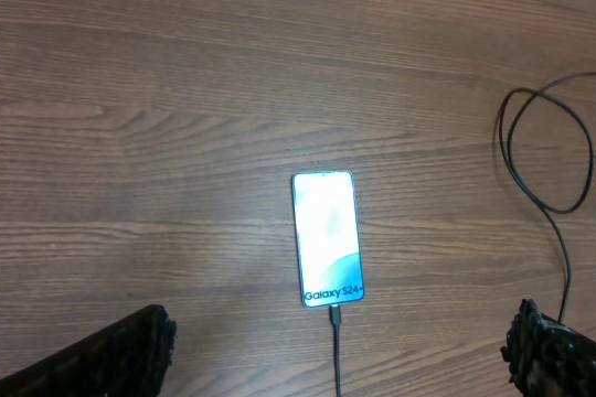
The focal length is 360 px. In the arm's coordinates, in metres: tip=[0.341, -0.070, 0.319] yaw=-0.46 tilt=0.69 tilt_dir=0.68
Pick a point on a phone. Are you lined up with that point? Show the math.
Phone: pixel (325, 188)
Where the gripper would land if lowered straight down: (248, 273)
Gap right in the image ≈ 0.084 m
Gap up in the image ≈ 0.102 m
Image right, in the arm's axes = (cos(yaw), sin(yaw)) = (cos(-0.46), sin(-0.46)) = (0.896, -0.444)
Image up, in the arm's axes = (-sin(yaw), cos(yaw)) = (0.444, 0.896)
Move = gap right × image right + gap up × image up = 0.084 × (0.896, -0.444) + 0.102 × (0.444, 0.896) = (0.121, 0.054) m
Goal = tip + move = (0.341, -0.070) + (0.121, 0.054) = (0.462, -0.016) m
Length of the move = √(0.121² + 0.054²) = 0.133 m
Lined up (within 0.02 m)? 0.133 ≥ 0.02, so no
